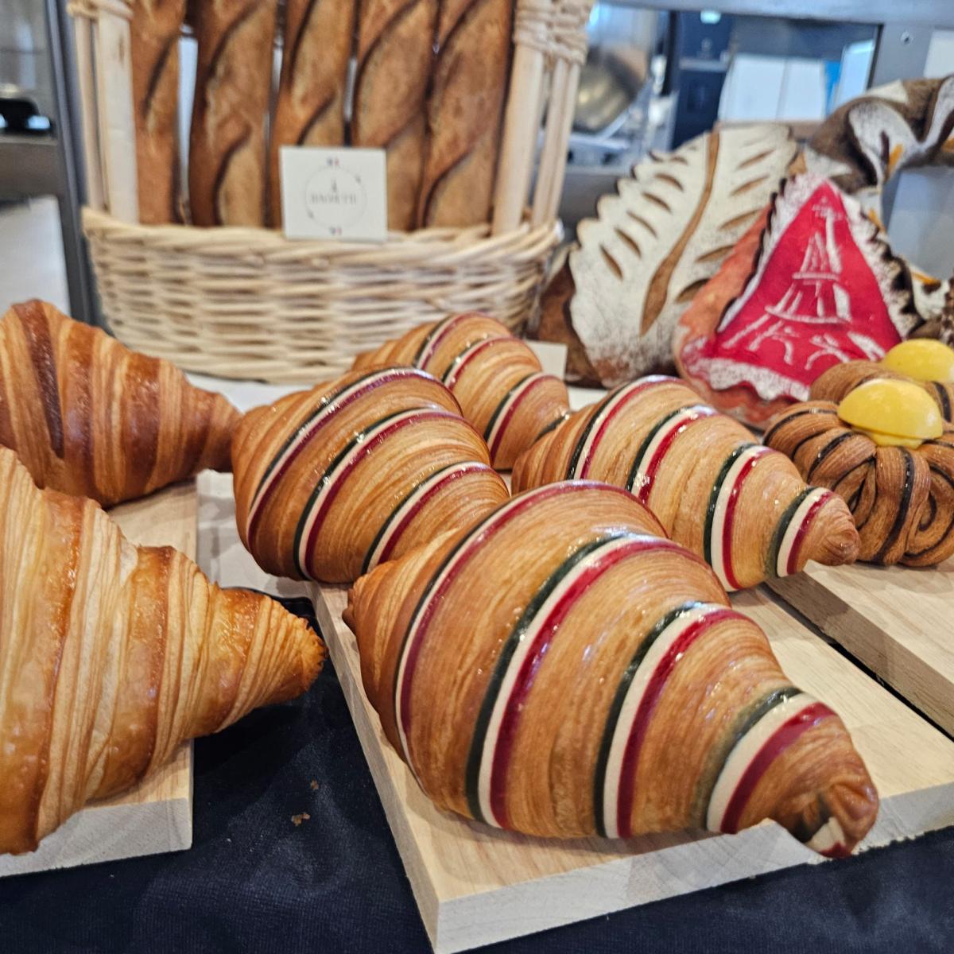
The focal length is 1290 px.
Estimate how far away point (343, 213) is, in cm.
85.3
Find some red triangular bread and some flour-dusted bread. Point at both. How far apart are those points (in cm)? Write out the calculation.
Red triangular bread: pixel (793, 304), depth ≈ 87.2 cm
Flour-dusted bread: pixel (664, 244), depth ≈ 93.1 cm
Gap in the image plane ≈ 9.3 cm
Depth gap = 93.1 - 87.2 = 5.9 cm
Straight-line distance = sqrt(gap in the image plane^2 + depth gap^2) = sqrt(9.3^2 + 5.9^2) = 11.0 cm
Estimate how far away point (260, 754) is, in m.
0.61
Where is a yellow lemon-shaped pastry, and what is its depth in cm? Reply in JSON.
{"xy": [892, 412], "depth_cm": 68.9}
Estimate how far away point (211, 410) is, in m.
0.71
